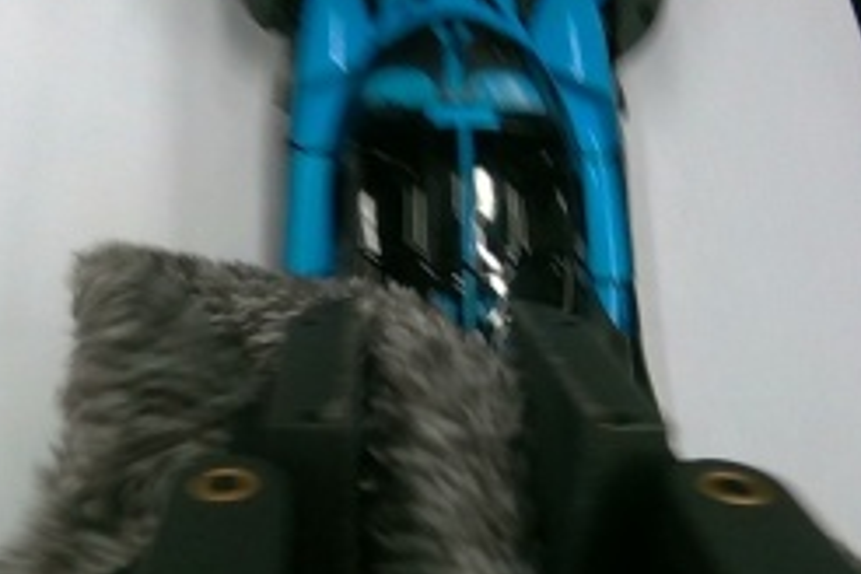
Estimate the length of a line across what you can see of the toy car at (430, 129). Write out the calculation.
Actual size ≈ 6.2 cm
Endpoints: (293, 123), (618, 138)
Size in the image = √((618 - 293)² + (138 - 123)²) = 325 px
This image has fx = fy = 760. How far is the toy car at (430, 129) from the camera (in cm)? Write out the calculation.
Distance from the camera = focal length · actual size / size in the image = 760 · 6.2 / 325 = 14.5 cm
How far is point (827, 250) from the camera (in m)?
0.164
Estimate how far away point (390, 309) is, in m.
0.098
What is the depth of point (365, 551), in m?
0.084
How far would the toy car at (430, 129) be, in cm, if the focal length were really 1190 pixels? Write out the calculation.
Distance from the camera = focal length · actual size / size in the image = 1190 · 6.2 / 325 = 22.7 cm
